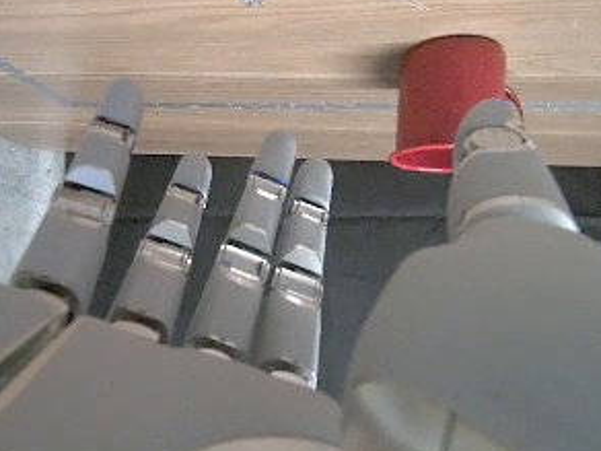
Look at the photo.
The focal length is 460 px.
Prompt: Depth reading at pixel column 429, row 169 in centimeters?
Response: 42.2

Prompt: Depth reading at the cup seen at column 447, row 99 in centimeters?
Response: 35.3

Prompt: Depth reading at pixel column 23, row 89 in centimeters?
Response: 50.0

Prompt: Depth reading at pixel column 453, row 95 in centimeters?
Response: 35.3

